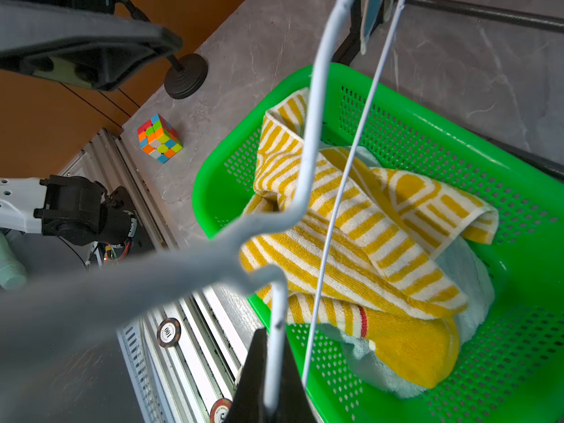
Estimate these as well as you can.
which of the surface at column 42, row 194 and the surface at column 409, row 123 does the camera see from farther away
1. the surface at column 42, row 194
2. the surface at column 409, row 123
1.
What's the depth of the pale blue-green towel located at column 466, row 264 in this frame?
1. 26.8 cm
2. 10.5 cm
3. 16.8 cm
4. 6.6 cm
1.
Estimate depth: the surface at column 489, row 404.
1. 92.5 cm
2. 8.9 cm
3. 19.4 cm
4. 42.4 cm
3.
Which is nearer to us in this shot, the surface at column 181, row 228 or the surface at column 92, row 56?
1. the surface at column 92, row 56
2. the surface at column 181, row 228
1.
Quick one: depth of the surface at column 477, row 148?
1. 23.0 cm
2. 40.6 cm
3. 71.4 cm
1.
Range to the surface at column 379, row 122?
1. 30.1 cm
2. 53.2 cm
3. 17.1 cm
4. 9.7 cm
1.
How long would a straight line from the pale blue-green towel located at column 466, row 264 to the surface at column 181, row 228 be?
1. 41.7 cm
2. 12.2 cm
3. 27.7 cm
4. 18.4 cm
1.
